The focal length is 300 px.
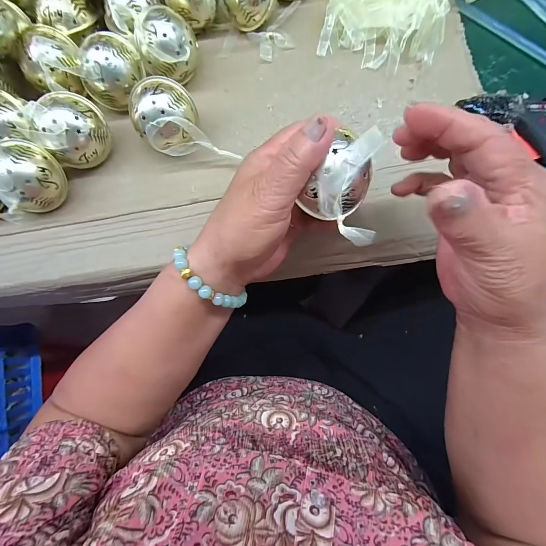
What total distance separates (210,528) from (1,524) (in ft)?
0.362

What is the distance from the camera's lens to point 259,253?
0.196 m

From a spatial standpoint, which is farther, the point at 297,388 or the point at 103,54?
the point at 297,388

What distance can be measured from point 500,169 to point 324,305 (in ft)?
2.452

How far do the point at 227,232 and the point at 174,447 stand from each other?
15.0cm

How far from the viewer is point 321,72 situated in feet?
1.009

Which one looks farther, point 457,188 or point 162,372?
point 162,372

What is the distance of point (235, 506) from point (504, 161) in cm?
24.2

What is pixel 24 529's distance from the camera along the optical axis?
0.514 feet

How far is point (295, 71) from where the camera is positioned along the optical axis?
31.0cm

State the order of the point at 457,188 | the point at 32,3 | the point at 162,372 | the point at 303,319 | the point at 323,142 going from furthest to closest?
the point at 303,319
the point at 32,3
the point at 162,372
the point at 323,142
the point at 457,188

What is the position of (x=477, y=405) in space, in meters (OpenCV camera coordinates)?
(0.148, 0.096, 0.217)

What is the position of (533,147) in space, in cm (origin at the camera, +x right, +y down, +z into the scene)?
(23.4, -11.3, 27.0)

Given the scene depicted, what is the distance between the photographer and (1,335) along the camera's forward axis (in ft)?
1.586

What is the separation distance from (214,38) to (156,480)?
0.404 m

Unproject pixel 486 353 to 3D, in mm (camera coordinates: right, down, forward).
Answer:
(143, 54, 200)

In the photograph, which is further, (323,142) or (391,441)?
(391,441)

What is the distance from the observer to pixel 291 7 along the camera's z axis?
323mm

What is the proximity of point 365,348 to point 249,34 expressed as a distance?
0.416 m

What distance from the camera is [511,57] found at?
1.031 ft

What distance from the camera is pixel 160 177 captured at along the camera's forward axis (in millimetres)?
300

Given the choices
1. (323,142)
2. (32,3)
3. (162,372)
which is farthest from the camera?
(32,3)

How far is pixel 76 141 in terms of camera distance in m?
0.267
